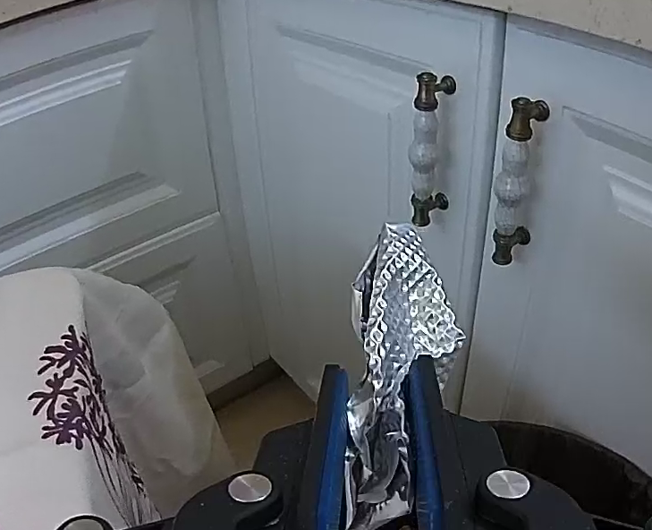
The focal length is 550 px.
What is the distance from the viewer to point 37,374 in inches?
9.33

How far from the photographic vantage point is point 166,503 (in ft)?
1.315

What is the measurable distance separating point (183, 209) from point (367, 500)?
63.2 cm

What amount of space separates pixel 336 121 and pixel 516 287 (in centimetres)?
22.3

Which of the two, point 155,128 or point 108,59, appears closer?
point 108,59

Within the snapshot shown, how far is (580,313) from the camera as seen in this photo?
35.1 cm

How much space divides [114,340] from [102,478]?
140 mm

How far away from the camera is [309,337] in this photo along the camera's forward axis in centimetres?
76.3

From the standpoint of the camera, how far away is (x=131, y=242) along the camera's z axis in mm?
679

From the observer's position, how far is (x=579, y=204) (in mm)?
318

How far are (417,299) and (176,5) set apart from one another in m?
0.555

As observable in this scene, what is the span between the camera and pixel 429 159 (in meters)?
0.373

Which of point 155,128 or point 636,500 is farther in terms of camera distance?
point 155,128

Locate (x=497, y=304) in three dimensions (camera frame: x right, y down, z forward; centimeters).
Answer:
(13.5, 3.2, 41.9)

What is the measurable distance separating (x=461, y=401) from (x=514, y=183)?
0.890 ft

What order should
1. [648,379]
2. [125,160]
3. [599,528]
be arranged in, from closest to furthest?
[599,528]
[648,379]
[125,160]

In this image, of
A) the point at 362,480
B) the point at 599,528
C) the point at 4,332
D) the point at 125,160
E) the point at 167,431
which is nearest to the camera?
the point at 599,528

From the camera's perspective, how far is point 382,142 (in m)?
0.449

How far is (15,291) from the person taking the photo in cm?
29.2

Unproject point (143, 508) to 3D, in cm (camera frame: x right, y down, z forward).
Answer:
(-9.8, 12.8, 25.9)

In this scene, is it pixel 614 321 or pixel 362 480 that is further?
pixel 614 321

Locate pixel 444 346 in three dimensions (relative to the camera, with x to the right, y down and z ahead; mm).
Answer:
(31, 21, 139)

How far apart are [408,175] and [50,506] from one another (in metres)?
0.353
